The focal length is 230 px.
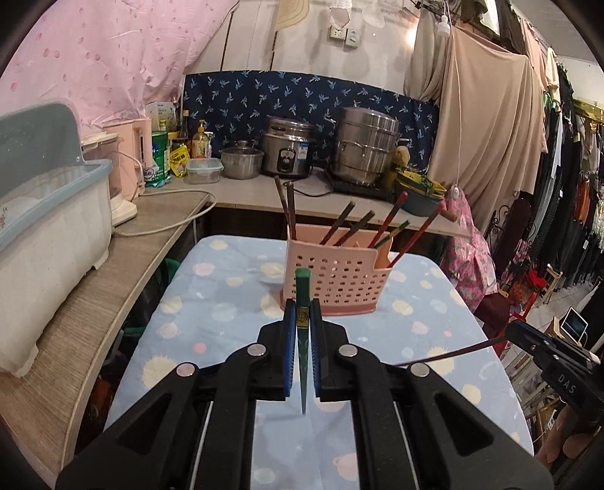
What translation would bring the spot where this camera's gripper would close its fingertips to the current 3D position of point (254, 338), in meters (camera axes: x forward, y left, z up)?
(0.213, 0.076, -0.116)

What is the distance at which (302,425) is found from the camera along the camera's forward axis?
23.1cm

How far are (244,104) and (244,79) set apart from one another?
14.4 cm

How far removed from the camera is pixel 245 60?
98.0 cm

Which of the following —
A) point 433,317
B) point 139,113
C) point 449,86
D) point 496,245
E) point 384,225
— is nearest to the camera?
point 384,225

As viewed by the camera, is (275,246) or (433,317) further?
(275,246)

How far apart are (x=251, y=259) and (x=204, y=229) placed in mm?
435

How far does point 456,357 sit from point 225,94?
140.5 centimetres

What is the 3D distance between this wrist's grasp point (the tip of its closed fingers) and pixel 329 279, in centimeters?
24.6

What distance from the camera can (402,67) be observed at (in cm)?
103.3

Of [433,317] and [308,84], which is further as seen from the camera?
[308,84]

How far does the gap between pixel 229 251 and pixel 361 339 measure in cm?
36.0

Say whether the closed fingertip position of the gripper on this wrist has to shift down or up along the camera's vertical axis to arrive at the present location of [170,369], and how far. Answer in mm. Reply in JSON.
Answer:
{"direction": "down", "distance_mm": 148}

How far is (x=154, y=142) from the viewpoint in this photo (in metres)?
0.638

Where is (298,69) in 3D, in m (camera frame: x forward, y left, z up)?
(1.040, 0.025, 0.985)

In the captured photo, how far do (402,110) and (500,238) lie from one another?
103.9cm

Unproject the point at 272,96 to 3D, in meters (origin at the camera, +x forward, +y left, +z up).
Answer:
(1.027, 0.155, 0.770)

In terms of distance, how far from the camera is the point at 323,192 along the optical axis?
0.923 metres

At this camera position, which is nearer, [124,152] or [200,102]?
[124,152]

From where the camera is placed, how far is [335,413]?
249 mm

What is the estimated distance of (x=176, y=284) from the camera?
1.356ft

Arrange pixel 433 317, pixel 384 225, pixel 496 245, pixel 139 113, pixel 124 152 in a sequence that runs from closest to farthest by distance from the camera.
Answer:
pixel 384 225
pixel 433 317
pixel 124 152
pixel 139 113
pixel 496 245

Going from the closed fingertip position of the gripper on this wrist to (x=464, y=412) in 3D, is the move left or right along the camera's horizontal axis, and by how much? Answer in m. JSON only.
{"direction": "right", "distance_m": 0.046}

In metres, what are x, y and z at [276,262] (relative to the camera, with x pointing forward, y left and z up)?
(0.532, 0.061, -0.041)

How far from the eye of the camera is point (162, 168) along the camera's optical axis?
72.5 centimetres

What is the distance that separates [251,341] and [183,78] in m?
1.337

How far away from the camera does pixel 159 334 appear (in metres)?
0.306
